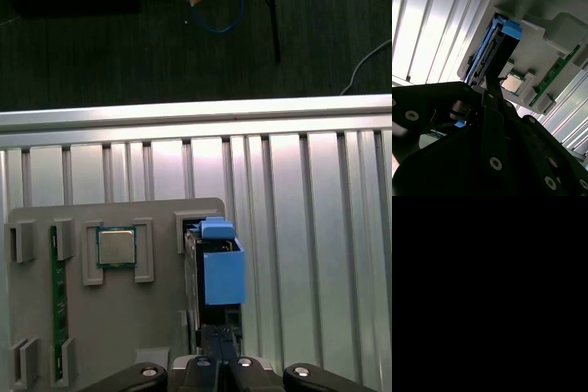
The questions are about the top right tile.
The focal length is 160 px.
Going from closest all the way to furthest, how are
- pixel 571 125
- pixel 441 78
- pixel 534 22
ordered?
pixel 534 22 < pixel 441 78 < pixel 571 125

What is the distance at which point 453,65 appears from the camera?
0.311 m

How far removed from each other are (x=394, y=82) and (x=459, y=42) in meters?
0.166

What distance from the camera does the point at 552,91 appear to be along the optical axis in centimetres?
33.8

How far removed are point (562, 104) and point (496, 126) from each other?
314mm

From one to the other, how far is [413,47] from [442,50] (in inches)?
2.10

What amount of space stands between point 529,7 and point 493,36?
0.525 feet

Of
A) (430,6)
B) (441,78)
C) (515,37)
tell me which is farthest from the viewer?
(441,78)

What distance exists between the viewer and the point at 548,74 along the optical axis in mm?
310

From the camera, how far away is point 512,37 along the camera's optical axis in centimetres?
13.8

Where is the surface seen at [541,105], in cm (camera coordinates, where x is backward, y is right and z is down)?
(-34.1, 10.5, 1.6)

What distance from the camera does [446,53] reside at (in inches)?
11.78

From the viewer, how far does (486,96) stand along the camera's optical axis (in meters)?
0.117

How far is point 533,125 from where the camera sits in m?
0.116

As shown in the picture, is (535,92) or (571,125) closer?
(535,92)

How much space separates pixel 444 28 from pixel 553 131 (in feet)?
1.089

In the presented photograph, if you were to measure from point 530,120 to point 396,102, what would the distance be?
89 millimetres

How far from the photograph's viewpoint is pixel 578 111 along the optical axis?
0.372 m

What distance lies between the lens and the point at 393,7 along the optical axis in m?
0.256

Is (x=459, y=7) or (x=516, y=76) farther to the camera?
(x=516, y=76)

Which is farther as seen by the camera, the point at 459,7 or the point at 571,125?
the point at 571,125

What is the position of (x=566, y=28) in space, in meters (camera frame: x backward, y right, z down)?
(-0.146, 0.067, -0.062)

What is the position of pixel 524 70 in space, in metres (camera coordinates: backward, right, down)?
(-0.311, 0.065, -0.052)
